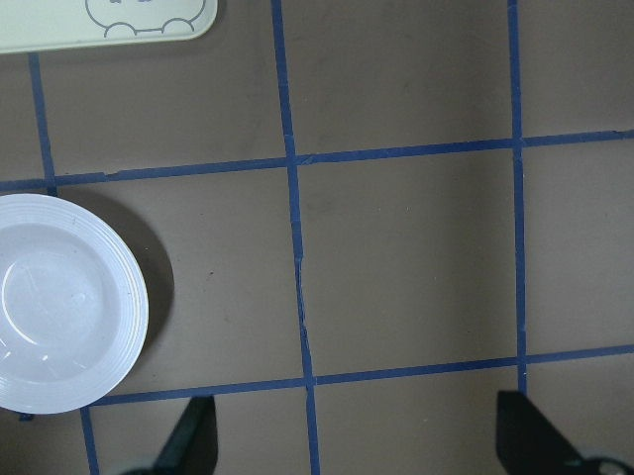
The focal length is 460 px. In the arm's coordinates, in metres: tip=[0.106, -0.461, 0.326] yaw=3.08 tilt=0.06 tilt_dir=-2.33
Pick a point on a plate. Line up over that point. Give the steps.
Plate: at (59, 302)
Where the gripper would land: (318, 272)
Gap right in the image: about -0.269 m
Gap up in the image: about -0.024 m
Image right, in the arm's axes = (cos(yaw), sin(yaw)) = (cos(3.08), sin(3.08)) = (-0.998, 0.062)
Image up, in the arm's axes = (-sin(yaw), cos(yaw)) = (-0.062, -0.998)
Move = gap right * image right + gap up * image up = -0.269 * (-0.998, 0.062) + (-0.024) * (-0.062, -0.998) = (0.270, 0.007) m
Goal = tip + move = (0.106, -0.461) + (0.270, 0.007) = (0.376, -0.454) m
Length of the move = sqrt(0.270^2 + 0.007^2) = 0.270 m
Lined up already (within 0.02 m)? 0.270 >= 0.02, so no
